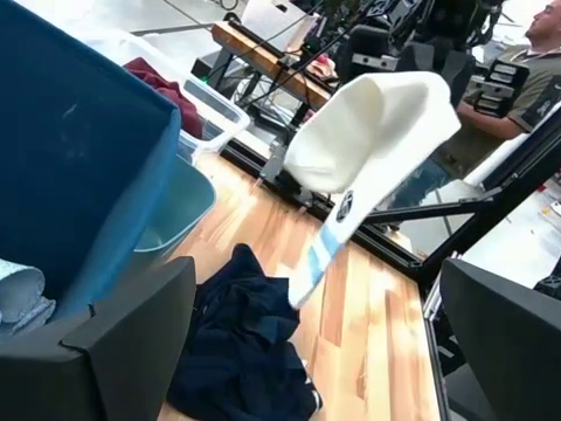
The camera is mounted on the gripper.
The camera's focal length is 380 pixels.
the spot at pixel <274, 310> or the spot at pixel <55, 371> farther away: the spot at pixel <274, 310>
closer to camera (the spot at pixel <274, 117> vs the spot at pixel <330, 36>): the spot at pixel <330, 36>
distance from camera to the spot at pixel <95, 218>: 314 millimeters
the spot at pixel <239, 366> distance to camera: 422 millimeters
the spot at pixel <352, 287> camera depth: 757 millimeters
